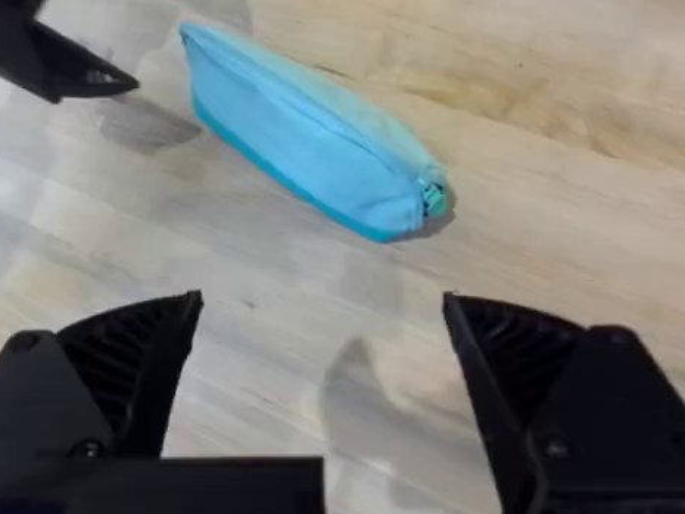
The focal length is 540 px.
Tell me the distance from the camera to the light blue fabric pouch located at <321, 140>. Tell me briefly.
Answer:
About 37.0 cm from the camera.
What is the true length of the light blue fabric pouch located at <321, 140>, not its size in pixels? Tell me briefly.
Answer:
23.4 cm, roughly.
